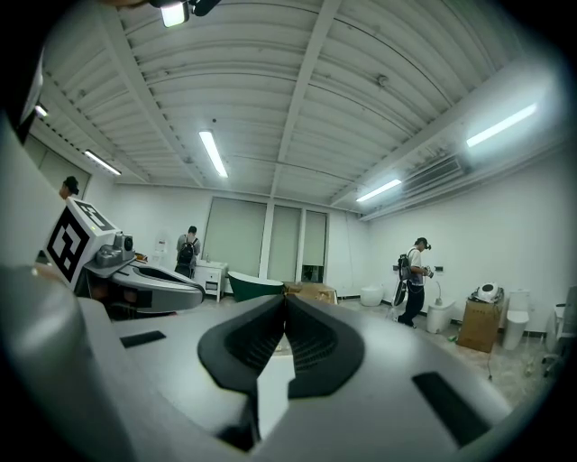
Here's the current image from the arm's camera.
the depth at point column 389, row 152?
Answer:
1.79 m
If I drew a straight line from point column 179, row 175 to point column 280, row 184, how long would it be?
Answer:
2.78 m
How far away from the viewer does point column 353, row 184 sit?
Answer:
2.80 m
What depth would a depth sensor at the camera report for point column 255, row 270?
Answer:
3.51 m
